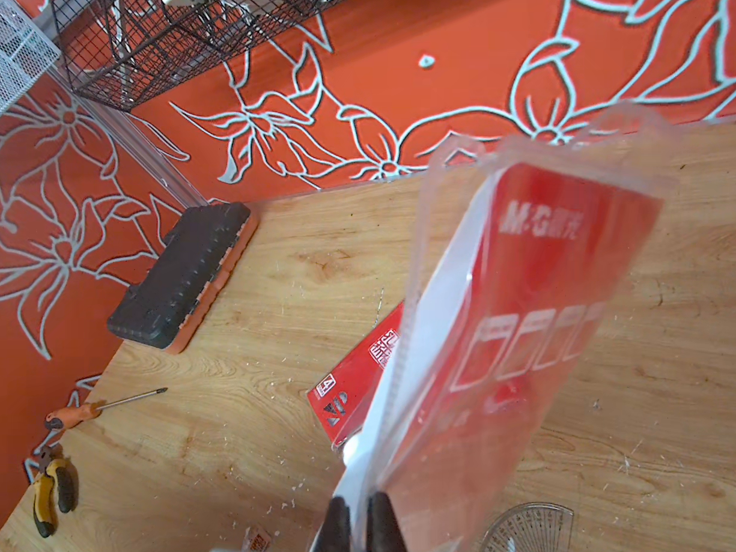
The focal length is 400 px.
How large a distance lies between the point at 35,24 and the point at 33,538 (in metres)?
0.708

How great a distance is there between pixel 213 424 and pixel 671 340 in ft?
1.614

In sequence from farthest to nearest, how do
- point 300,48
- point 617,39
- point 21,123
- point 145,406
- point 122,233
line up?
point 122,233, point 21,123, point 145,406, point 300,48, point 617,39

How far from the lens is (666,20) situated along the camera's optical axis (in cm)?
39.5

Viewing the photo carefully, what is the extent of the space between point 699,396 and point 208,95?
726 mm

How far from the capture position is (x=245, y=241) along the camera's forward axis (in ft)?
2.354

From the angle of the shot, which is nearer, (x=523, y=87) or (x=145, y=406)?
(x=523, y=87)

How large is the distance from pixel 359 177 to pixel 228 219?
0.779ft

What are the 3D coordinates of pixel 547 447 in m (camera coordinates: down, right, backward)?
(0.127, 0.141, -0.320)

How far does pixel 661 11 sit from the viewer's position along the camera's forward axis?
39.1cm

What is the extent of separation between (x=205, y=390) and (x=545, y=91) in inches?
22.13

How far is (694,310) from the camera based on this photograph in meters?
0.329

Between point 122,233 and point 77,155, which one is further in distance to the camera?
point 122,233

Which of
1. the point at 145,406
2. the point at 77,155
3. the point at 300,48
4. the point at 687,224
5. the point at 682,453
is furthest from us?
the point at 77,155

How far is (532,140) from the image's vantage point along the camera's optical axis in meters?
0.533

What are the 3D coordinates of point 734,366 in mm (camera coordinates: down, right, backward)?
(61, 263, -294)

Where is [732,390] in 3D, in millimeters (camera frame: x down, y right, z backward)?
(75, 255, -287)

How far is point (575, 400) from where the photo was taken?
0.329m

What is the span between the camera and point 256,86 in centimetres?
62.5

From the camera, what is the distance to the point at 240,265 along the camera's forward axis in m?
0.706

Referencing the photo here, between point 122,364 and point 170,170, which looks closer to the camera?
point 122,364

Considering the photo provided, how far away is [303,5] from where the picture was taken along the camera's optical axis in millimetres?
372

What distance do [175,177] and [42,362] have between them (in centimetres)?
41.2
